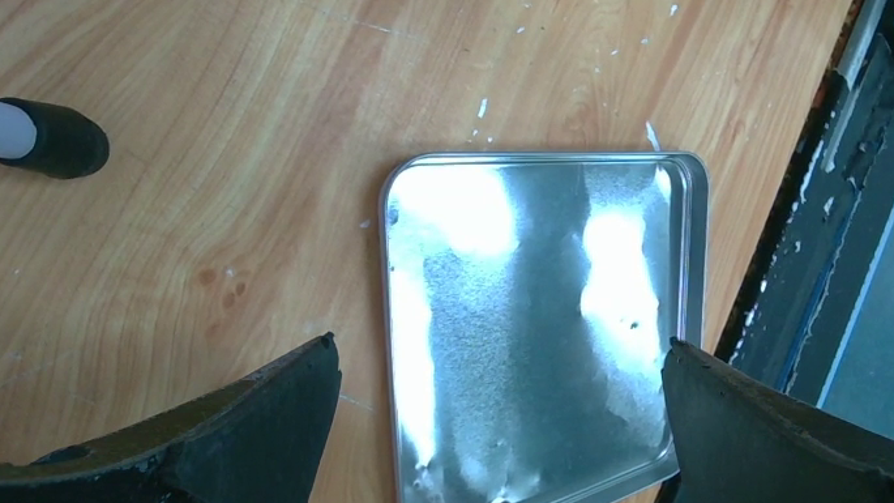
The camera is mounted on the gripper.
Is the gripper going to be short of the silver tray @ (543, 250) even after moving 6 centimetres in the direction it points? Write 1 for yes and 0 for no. 1
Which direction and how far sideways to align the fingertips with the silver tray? 2 centimetres to the right.
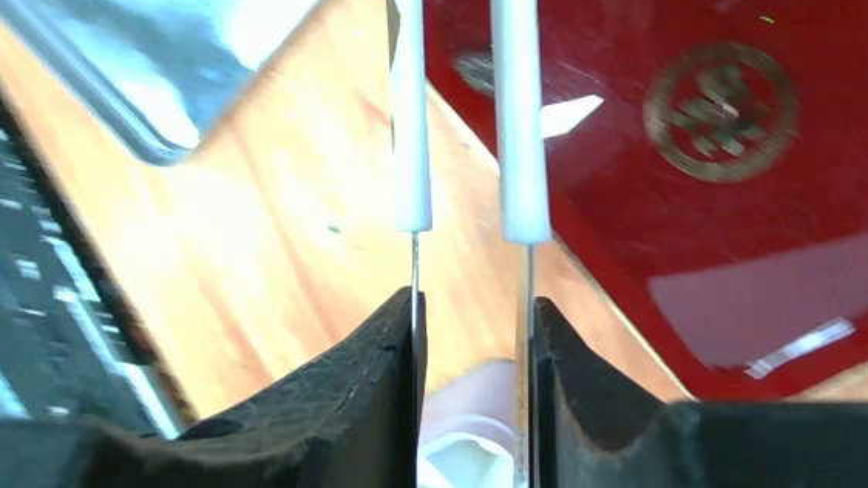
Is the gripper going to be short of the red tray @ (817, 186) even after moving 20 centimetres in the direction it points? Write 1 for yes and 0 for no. 0
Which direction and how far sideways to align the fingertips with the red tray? 13 centimetres to the right.
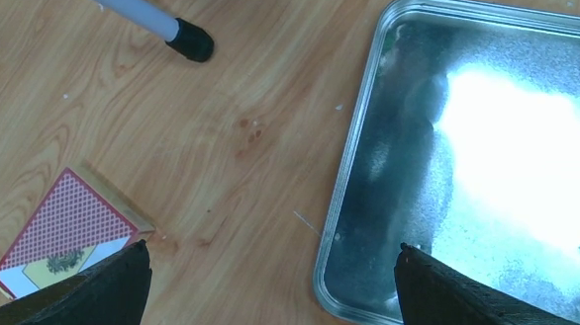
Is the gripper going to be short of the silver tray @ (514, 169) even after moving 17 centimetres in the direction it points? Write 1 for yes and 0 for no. 0
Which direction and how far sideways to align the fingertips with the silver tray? 13 centimetres to the right.
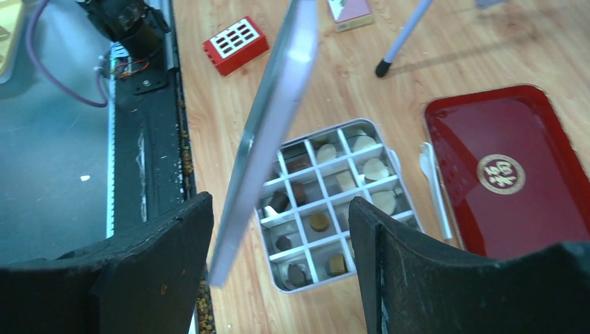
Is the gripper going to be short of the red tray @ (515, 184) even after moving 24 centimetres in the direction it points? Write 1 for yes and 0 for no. 0
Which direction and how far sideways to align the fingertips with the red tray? 30 centimetres to the right.
